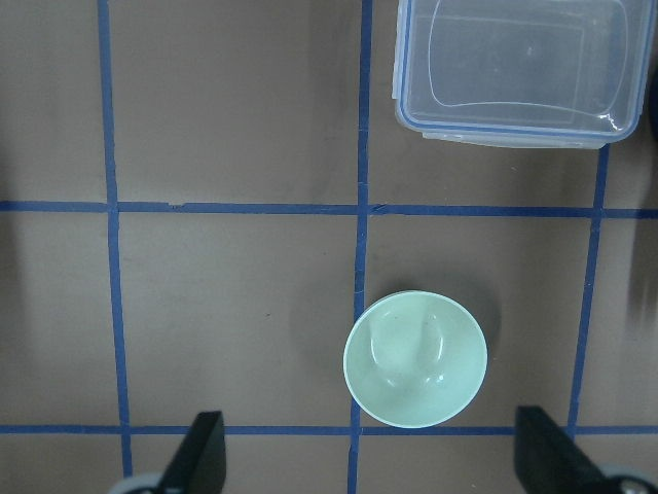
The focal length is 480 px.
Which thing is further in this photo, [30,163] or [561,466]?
[30,163]

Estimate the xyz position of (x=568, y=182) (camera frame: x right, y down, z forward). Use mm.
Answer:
(235, -64, 475)

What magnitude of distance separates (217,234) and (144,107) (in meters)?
0.14

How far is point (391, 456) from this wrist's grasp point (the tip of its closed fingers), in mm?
406

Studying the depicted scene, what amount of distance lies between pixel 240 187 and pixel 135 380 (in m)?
0.23

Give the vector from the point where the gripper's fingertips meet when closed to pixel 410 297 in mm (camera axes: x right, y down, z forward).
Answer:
(67, -7, 316)

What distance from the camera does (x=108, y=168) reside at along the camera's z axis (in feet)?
1.52

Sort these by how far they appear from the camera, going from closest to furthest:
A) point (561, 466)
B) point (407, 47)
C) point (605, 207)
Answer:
point (561, 466)
point (407, 47)
point (605, 207)

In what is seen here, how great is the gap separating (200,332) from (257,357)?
6.4 centimetres

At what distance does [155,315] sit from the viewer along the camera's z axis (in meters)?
0.49

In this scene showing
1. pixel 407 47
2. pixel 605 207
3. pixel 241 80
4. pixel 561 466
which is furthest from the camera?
pixel 605 207

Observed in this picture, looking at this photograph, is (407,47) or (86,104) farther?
(86,104)

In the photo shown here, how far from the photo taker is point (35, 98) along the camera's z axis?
45.0 centimetres

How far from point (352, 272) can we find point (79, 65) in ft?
1.07

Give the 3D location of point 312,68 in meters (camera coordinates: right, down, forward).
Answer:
(-0.018, -0.168, 0.451)

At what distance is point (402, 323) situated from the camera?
492mm

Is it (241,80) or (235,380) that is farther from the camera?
(235,380)

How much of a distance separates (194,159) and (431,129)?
0.23m

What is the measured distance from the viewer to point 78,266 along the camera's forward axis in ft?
1.57

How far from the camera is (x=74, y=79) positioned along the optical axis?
0.45 m

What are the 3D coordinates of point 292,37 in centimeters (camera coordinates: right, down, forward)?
(-3.6, -19.5, 44.6)

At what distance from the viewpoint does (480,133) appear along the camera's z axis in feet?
1.27

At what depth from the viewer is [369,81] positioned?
0.45 m

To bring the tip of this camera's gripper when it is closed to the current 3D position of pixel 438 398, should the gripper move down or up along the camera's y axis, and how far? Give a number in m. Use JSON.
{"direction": "down", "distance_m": 0.093}

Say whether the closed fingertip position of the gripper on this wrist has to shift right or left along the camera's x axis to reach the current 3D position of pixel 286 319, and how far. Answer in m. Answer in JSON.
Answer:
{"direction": "left", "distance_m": 0.058}

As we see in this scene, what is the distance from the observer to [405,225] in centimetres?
47.9

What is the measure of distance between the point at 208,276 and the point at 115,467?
240 millimetres
